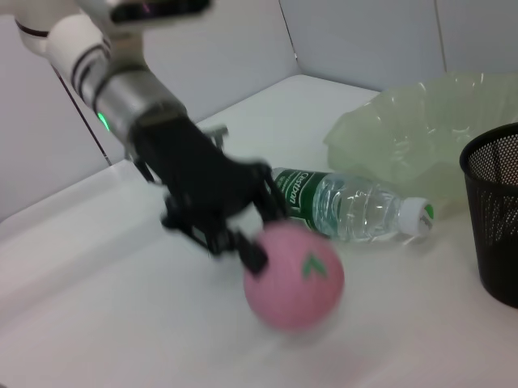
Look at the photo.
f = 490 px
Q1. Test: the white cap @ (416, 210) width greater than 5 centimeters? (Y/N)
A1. N

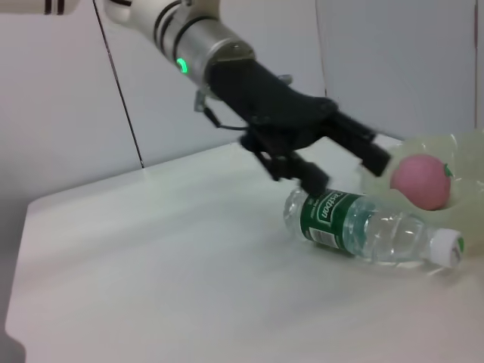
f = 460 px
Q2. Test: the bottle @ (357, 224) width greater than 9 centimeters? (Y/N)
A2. N

